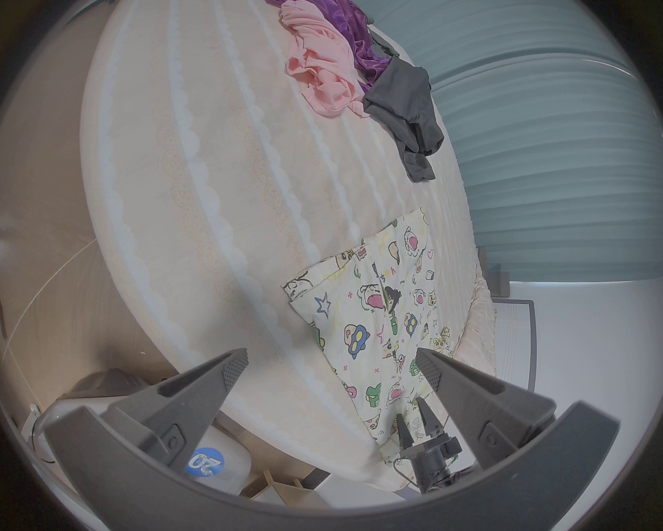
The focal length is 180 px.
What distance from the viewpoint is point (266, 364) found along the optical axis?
15.7 centimetres

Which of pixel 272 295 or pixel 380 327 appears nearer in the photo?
pixel 272 295

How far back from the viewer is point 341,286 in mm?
204

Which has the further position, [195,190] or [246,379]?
[246,379]

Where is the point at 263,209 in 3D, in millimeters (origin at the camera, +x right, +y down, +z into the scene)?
(-63, -53, 161)

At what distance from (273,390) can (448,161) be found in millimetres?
1044

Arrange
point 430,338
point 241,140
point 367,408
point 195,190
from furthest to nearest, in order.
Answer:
point 430,338 → point 367,408 → point 241,140 → point 195,190

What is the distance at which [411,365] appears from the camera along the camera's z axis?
1.154 ft

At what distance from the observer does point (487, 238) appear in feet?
4.105

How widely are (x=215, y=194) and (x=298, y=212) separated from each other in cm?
8.5

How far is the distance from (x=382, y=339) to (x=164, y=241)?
284mm

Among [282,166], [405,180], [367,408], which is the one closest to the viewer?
[282,166]

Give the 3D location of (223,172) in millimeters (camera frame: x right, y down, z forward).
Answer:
(-96, -84, 136)

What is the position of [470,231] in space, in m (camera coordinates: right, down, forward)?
(0.875, -0.211, 0.930)

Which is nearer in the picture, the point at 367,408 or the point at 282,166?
the point at 282,166

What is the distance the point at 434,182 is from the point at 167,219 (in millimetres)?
628

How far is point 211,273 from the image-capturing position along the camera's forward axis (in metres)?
0.132

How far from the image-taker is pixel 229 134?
0.445 feet

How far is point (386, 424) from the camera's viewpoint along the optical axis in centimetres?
28.2

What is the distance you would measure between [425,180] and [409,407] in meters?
0.581

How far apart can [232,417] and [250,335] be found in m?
0.093

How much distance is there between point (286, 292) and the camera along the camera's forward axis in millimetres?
174

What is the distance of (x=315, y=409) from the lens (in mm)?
190
